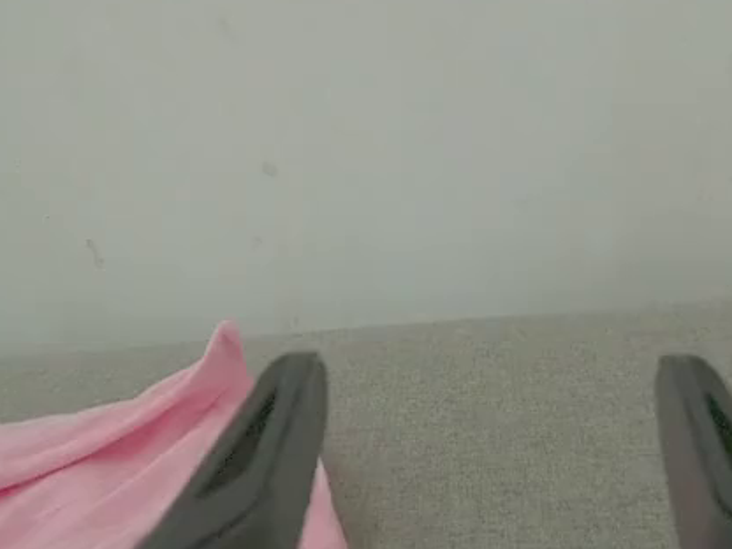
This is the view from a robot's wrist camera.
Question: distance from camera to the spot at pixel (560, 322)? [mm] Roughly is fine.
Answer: 415 millimetres

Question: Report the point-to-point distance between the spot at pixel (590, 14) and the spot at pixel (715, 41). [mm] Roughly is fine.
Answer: 77 millimetres

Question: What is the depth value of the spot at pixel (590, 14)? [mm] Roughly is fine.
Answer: 492 millimetres

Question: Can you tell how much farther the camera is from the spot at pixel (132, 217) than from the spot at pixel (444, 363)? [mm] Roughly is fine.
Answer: 194 millimetres

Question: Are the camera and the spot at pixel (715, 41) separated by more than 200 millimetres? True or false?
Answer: true

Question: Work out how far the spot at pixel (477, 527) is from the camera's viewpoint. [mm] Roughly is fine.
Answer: 290 millimetres

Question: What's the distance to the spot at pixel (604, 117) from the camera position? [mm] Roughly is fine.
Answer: 520 millimetres

